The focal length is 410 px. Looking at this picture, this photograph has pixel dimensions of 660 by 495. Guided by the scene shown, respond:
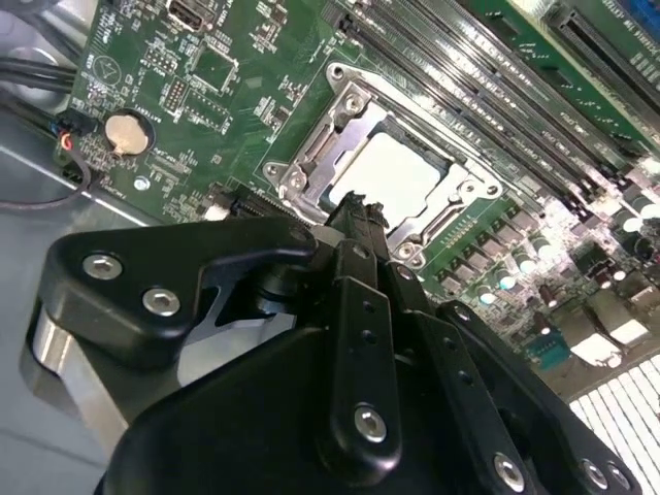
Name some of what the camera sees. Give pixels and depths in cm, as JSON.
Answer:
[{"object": "cpu cover", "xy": [309, 156], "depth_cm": 19.1}]

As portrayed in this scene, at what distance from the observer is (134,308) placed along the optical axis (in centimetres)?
6.7

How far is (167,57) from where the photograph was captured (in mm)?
176

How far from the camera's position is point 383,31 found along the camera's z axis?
163mm

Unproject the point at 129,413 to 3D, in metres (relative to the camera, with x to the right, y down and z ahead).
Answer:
(-0.030, 0.025, 0.062)

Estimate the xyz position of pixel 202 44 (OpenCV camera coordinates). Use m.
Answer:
(-0.053, -0.085, 0.173)

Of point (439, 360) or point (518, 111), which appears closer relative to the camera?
point (439, 360)

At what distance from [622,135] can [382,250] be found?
0.418 feet

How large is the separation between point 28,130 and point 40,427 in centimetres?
15.9

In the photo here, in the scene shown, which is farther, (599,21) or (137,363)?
(599,21)

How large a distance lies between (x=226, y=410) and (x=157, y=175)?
0.175 metres

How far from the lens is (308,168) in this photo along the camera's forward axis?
0.196m

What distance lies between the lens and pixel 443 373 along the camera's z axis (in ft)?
0.267

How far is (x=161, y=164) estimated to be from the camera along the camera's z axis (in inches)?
8.08

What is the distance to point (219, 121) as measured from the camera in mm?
191

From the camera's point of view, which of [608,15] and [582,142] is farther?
[582,142]

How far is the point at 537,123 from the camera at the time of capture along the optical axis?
0.592 ft

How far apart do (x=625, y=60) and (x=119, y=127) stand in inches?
8.54
